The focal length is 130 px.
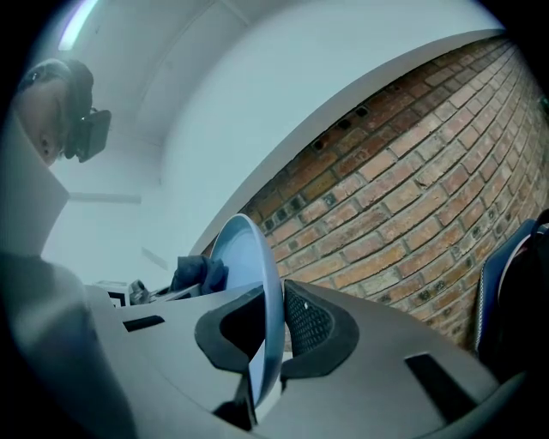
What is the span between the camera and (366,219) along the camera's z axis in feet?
1.067

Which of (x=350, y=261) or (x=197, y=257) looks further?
(x=350, y=261)

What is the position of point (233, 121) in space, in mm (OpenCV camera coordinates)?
(-156, -353, 392)

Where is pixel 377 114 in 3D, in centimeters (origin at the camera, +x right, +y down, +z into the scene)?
(31.6, -33.2, 28.2)

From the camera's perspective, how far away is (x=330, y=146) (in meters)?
0.373

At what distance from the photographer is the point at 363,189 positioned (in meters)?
0.329

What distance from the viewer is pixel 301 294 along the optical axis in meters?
0.079

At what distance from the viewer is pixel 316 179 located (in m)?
0.405

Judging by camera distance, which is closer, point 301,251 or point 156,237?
point 301,251

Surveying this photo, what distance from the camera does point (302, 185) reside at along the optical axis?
0.431 m

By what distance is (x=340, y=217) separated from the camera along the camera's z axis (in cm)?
36.7

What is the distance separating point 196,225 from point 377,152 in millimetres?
733

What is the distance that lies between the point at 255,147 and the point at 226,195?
180mm

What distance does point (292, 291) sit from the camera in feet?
0.289

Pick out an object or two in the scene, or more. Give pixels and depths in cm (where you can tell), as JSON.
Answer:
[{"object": "red brick wall", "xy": [413, 198]}, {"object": "cloth", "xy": [196, 273], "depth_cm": 19.1}]

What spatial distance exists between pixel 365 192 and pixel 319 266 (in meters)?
0.267

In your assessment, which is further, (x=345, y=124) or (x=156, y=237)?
(x=156, y=237)

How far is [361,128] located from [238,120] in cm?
41.1
